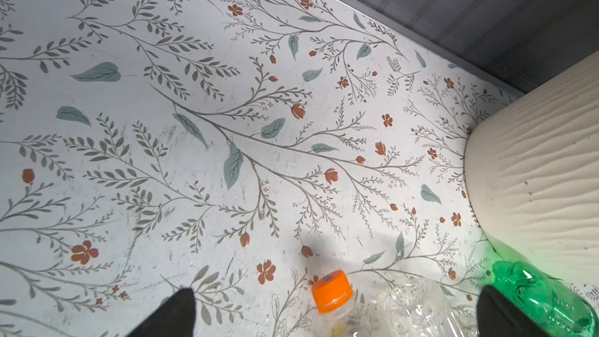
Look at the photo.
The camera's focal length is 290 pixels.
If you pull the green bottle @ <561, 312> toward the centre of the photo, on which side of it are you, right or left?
left
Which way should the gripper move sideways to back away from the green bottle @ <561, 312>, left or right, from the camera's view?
left
